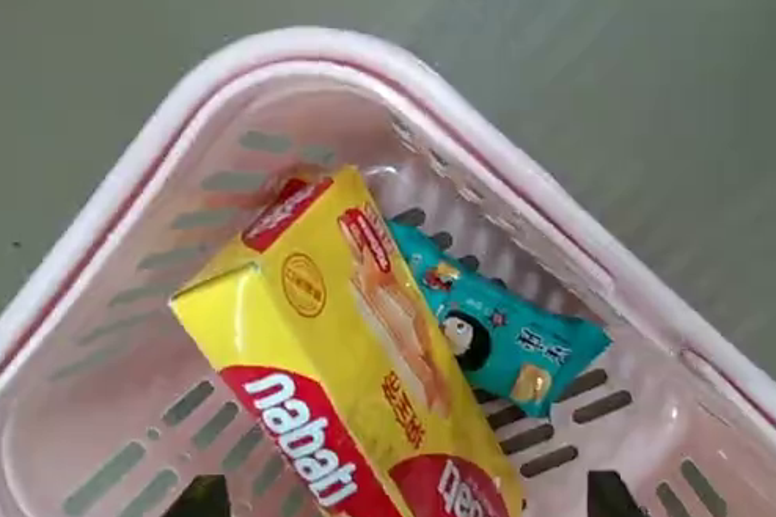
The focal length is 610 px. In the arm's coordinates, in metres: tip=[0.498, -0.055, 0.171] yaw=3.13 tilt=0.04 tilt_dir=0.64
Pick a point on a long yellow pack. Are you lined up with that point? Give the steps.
Long yellow pack: pixel (374, 418)
Spot straight below the gripper: (435, 351)
Gap right in the picture ≈ -0.020 m
Gap up in the picture ≈ -0.010 m
Picture right, in the arm's axes = (cos(yaw), sin(yaw)) = (cos(3.13), sin(3.13)) = (-1.000, 0.012)
Picture up, in the arm's axes = (-sin(yaw), cos(yaw)) = (-0.012, -1.000)
Move = gap right · picture right + gap up · picture up = -0.020 · (-1.000, 0.012) + (-0.010) · (-0.012, -1.000) = (0.020, 0.010) m
New position = tip + move = (0.498, -0.055) + (0.020, 0.010) = (0.518, -0.045) m
Length of the move = √(0.020² + 0.010²) = 0.022 m
Lined up (within 0.02 m)? 0.022 ≥ 0.02, so no
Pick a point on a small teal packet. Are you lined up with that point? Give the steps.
Small teal packet: pixel (492, 330)
Spot straight below the gripper: (435, 351)
Gap right in the picture ≈ 0.026 m
Gap up in the picture ≈ 0.005 m
Picture right, in the arm's axes = (cos(yaw), sin(yaw)) = (cos(3.13), sin(3.13)) = (-1.000, 0.012)
Picture up, in the arm's axes = (-sin(yaw), cos(yaw)) = (-0.012, -1.000)
Move = gap right · picture right + gap up · picture up = 0.026 · (-1.000, 0.012) + 0.005 · (-0.012, -1.000) = (-0.026, -0.005) m
New position = tip + move = (0.498, -0.055) + (-0.026, -0.005) = (0.472, -0.060) m
Length of the move = √((-0.026)² + (-0.005)²) = 0.026 m
Lined up (within 0.02 m)? 0.026 ≥ 0.02, so no
